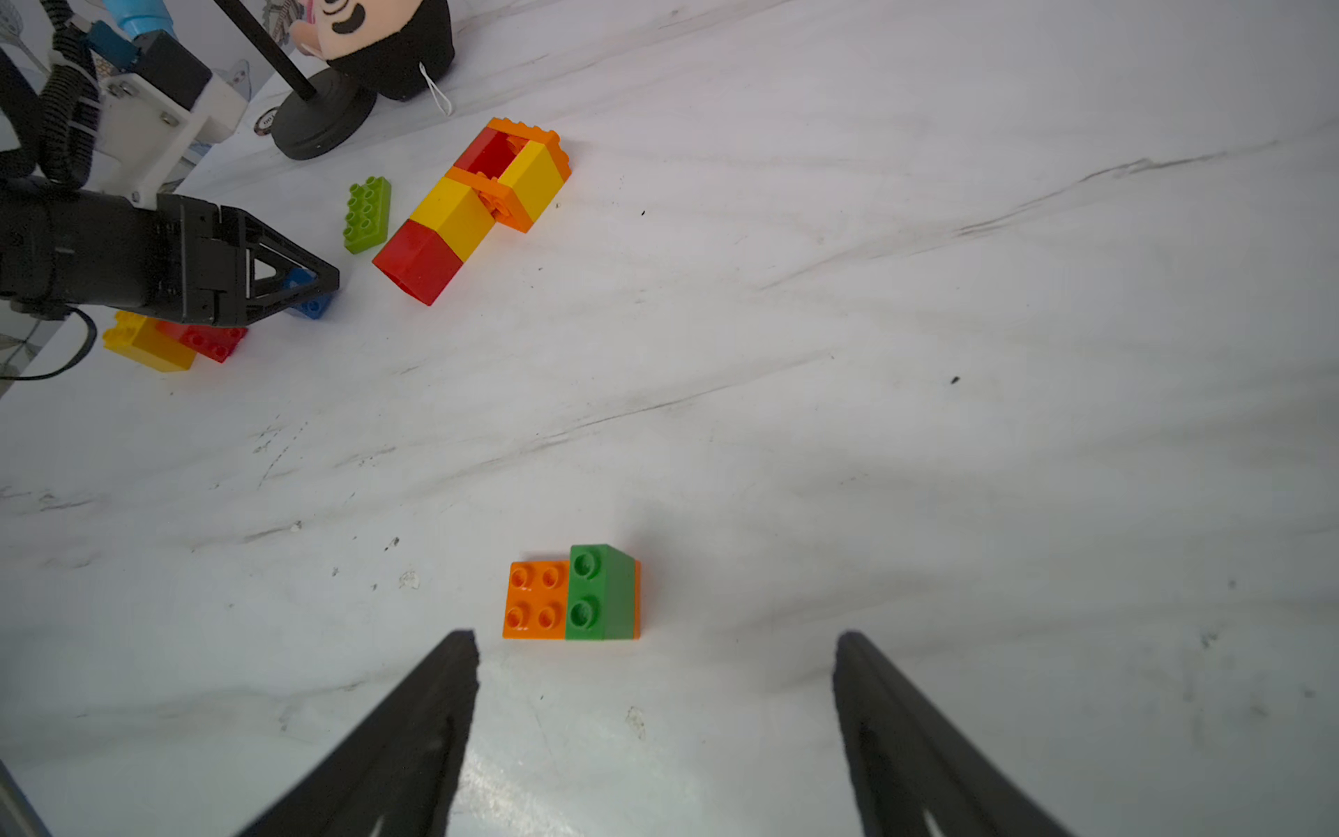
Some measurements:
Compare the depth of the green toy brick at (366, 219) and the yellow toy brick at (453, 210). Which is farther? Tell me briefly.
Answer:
The green toy brick is more distant.
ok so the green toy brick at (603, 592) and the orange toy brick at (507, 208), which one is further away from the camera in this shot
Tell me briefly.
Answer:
I think the orange toy brick.
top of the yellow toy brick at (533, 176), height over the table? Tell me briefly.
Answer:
It reaches 3.2 cm.
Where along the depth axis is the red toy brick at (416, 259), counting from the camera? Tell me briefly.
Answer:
Close to 31.0 cm.
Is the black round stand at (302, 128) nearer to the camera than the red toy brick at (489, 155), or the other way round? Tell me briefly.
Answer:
The red toy brick is the nearer one.
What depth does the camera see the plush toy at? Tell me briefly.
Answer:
The camera is 39.3 cm from the plush toy.
